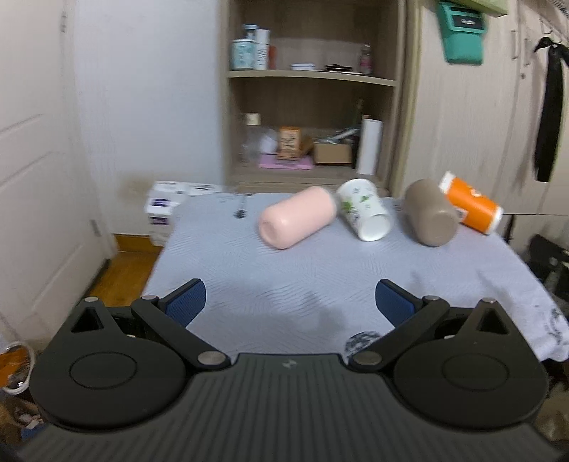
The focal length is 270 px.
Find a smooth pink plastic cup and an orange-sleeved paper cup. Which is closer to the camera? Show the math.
Smooth pink plastic cup: pixel (293, 219), depth ≈ 34.8 cm
Orange-sleeved paper cup: pixel (479, 212), depth ≈ 39.8 cm
Depths: 34.8 < 39.8
Closer: smooth pink plastic cup
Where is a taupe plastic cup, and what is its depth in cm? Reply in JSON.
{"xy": [433, 219], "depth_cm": 34.9}
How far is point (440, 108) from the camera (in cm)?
59.6
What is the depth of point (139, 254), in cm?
140.1
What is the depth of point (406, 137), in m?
0.657
